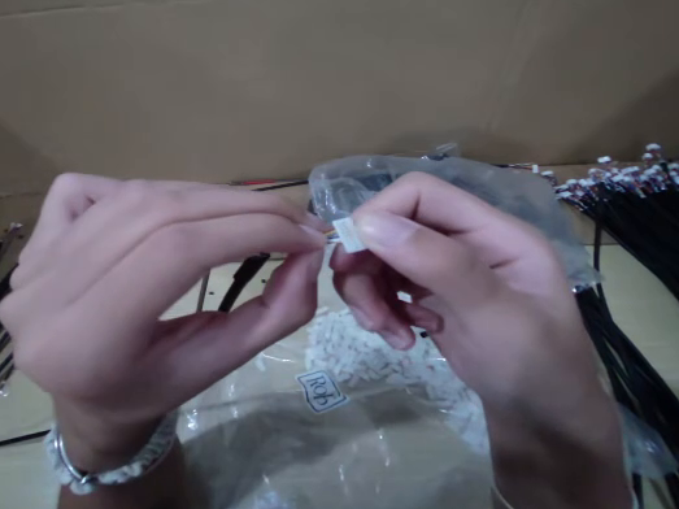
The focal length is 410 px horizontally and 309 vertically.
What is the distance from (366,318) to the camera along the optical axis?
13.6 centimetres

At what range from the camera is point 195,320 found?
0.412 ft

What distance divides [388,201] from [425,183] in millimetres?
13

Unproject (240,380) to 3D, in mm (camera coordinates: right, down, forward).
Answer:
(-92, 149, 392)

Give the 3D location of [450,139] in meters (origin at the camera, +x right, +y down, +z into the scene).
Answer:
(0.146, -0.202, 0.523)

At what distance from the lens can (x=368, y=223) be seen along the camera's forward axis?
0.120 m

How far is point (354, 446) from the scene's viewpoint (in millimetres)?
368

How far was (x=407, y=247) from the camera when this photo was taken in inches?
4.44

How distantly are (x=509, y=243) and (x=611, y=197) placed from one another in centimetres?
46.5

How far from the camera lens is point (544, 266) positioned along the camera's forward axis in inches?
4.97

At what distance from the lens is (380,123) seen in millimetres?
496

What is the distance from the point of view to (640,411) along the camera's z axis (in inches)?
15.04

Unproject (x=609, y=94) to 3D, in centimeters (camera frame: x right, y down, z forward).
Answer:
(31.5, -25.1, 46.9)

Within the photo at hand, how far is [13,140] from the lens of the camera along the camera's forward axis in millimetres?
477
